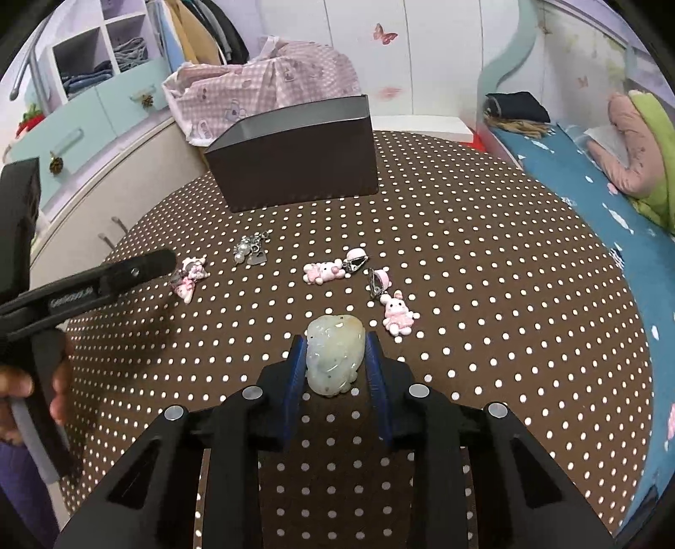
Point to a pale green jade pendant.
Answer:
(336,353)

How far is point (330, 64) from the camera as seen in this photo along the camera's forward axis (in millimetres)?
851

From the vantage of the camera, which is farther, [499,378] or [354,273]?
[354,273]

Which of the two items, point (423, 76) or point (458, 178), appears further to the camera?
point (423, 76)

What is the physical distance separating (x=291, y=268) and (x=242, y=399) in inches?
4.40

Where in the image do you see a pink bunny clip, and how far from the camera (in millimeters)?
(395,311), 133 millimeters

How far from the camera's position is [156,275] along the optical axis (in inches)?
5.79

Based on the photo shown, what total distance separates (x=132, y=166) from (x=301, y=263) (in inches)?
32.24

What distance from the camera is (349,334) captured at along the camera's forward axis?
0.408 feet

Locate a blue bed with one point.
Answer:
[591, 169]

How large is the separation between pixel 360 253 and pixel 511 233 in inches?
4.58

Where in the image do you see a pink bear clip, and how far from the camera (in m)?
[332, 268], 0.157 m

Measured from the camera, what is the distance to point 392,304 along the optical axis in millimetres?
135

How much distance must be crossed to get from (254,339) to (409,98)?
1523 mm

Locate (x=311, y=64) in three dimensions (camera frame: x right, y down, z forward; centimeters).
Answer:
(-8.9, -76.4, 72.4)

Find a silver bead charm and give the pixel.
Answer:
(251,249)

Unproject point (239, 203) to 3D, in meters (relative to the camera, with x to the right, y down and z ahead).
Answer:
(-0.092, -0.067, 0.227)

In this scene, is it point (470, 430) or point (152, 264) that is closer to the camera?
point (470, 430)

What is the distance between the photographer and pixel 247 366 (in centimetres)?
13.2

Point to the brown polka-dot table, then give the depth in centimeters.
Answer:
[507, 296], 13.1 centimeters

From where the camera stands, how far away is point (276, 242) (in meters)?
0.194

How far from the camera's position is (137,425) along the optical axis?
0.111m

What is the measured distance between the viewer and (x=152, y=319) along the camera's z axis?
0.168 metres
